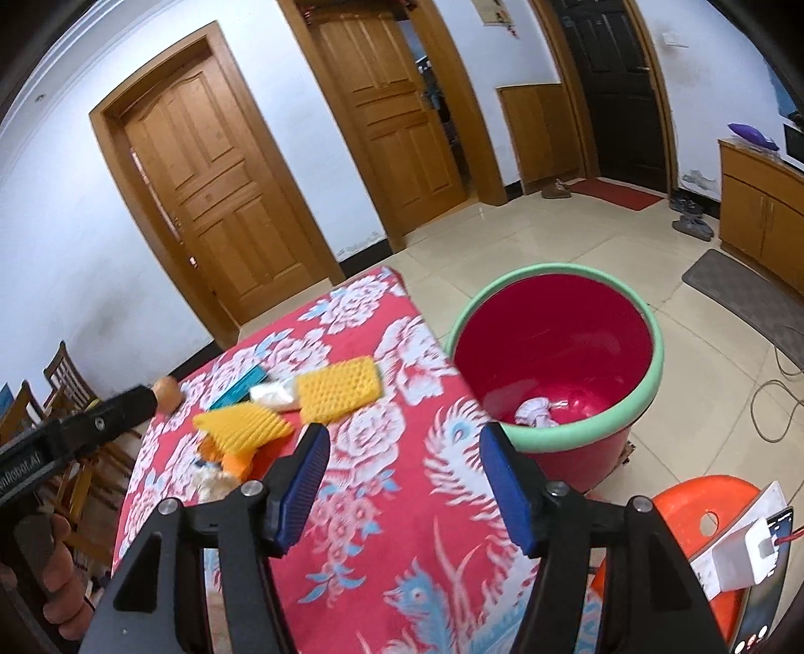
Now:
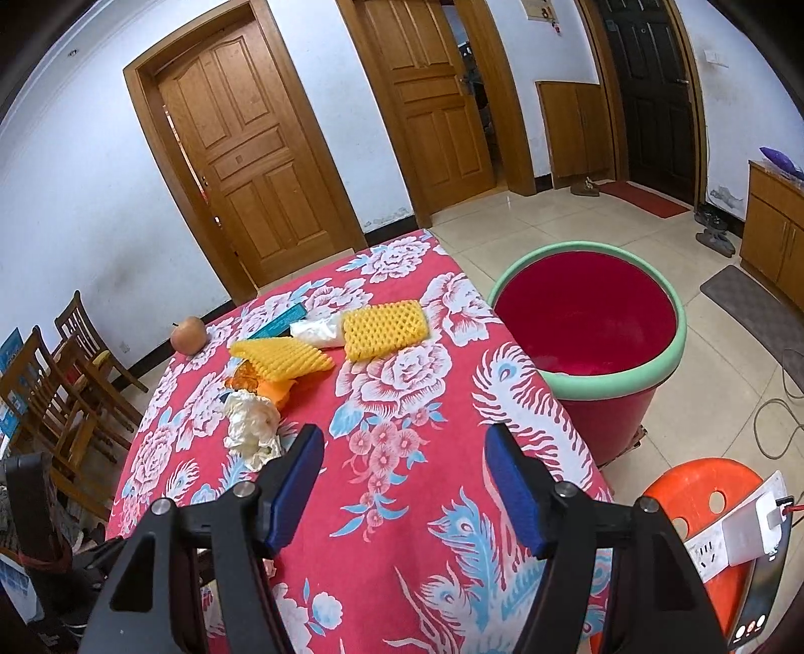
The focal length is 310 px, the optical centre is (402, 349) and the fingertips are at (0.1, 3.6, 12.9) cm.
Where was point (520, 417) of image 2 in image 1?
[473, 483]
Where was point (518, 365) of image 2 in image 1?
[472, 425]
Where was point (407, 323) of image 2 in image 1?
[359, 383]
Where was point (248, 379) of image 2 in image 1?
[214, 449]
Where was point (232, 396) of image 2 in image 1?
[198, 472]
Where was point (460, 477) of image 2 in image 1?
[412, 548]
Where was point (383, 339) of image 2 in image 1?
[336, 402]
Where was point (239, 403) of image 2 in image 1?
[203, 480]
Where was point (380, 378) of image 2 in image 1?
[336, 443]
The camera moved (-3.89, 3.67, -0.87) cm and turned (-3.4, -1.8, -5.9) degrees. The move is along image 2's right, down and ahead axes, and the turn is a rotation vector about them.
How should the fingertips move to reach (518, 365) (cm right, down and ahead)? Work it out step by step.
In image 1: (472, 425)
Lens distortion: small
Without the rotation = (472, 425) rotated by (3.4, 1.8, 5.9) degrees = (474, 413)
Parallax in y = 413 - 365 = 48 px
Pixels from centre = 413 - 349 = 64 px
Depth = (focal length * move down - pixels from centre * move ahead) / parallax = (310 * 3.67 - 64 * (-0.87)) / 48 = (1137.7 - (-55.68)) / 48 = 1193.38 / 48 = 24.9 cm
Right of the camera ~ 9.8 cm
Down from the camera ~ 1.4 cm
From the fingertips = (right, down, depth) - fingertips = (9.8, 1.4, 24.9) - (0.1, 3.6, 12.9) = (9.7, -2.2, 12.0) cm
If I closed now, would that point be between the fingertips? no
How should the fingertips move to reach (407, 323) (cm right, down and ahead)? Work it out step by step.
In image 1: (359, 383)
Lens distortion: small
Without the rotation = (359, 383) rotated by (3.4, 1.8, 5.9) degrees = (367, 360)
Parallax in x = 367 - 407 = -40 px
Pixels from centre = 367 - 402 = -35 px
Depth = (focal length * move right - pixels from centre * move ahead) / parallax = (310 * (-3.89) - (-35) * (-0.87)) / (-40) = (-1205.9 - 30.45) / (-40) = -1236.35 / (-40) = 30.9 cm
Right of the camera = (x - centre x) * depth / focal length = (407 - 402) * 30.9 / 310 = 0.5 cm
Down from the camera = (y - centre y) * depth / focal length = (323 - 349) * 30.9 / 310 = -2.6 cm
From the fingertips = (right, down, depth) - fingertips = (0.5, -2.6, 30.9) - (0.1, 3.6, 12.9) = (0.4, -6.2, 18.0) cm
If I closed now, would that point be between the fingertips? no
